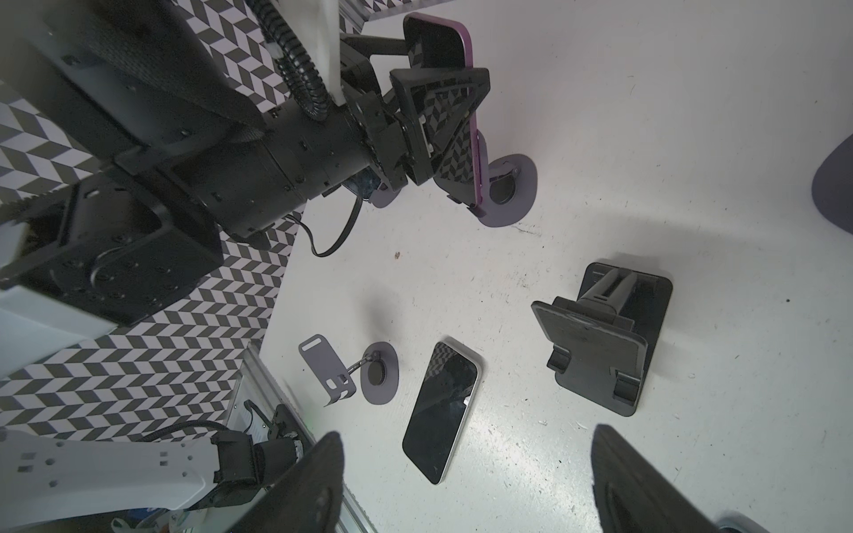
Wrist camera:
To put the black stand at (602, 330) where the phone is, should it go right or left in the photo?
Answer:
left
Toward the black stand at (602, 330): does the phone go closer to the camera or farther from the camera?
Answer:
closer
